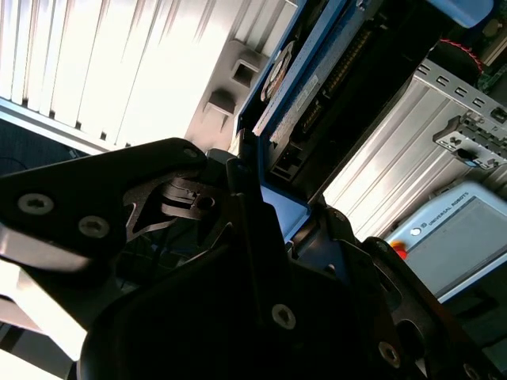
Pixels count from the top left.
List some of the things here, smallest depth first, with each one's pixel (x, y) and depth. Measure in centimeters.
perforated metal bracket: [488, 112]; 28.9 cm
red emergency stop button: [399, 247]; 56.8 cm

